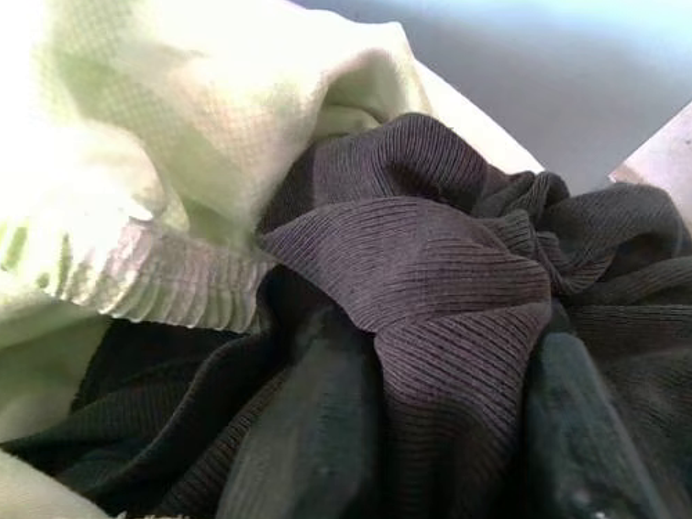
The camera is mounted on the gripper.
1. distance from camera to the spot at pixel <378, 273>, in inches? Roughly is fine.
3
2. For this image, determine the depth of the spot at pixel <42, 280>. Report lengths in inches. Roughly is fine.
3
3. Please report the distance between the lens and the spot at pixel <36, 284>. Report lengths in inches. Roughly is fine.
3
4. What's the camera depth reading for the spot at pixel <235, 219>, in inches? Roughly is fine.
4
